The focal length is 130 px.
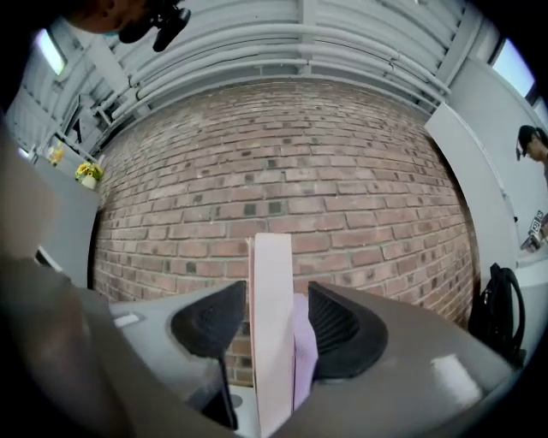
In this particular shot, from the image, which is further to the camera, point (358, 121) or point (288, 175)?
point (358, 121)

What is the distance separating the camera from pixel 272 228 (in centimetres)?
38.5

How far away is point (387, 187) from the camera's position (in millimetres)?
412

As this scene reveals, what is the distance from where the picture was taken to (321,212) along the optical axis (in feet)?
1.29

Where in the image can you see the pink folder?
(272, 325)

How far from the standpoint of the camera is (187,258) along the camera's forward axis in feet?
1.21

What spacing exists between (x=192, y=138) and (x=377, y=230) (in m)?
0.92

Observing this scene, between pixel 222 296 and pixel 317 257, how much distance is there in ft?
1.07

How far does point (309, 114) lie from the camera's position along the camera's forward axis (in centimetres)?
55.7

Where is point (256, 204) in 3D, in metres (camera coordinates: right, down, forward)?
(-0.057, -0.046, 0.411)

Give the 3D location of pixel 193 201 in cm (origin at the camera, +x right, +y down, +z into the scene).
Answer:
(-29.4, -6.5, 42.8)

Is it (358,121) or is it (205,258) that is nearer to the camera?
(205,258)

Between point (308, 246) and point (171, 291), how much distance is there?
0.47 meters

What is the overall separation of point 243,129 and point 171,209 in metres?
0.47

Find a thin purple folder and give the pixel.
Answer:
(306, 351)

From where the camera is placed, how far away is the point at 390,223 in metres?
0.37

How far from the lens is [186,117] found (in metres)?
0.64

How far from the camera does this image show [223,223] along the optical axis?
39.7cm

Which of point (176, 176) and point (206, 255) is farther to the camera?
point (176, 176)
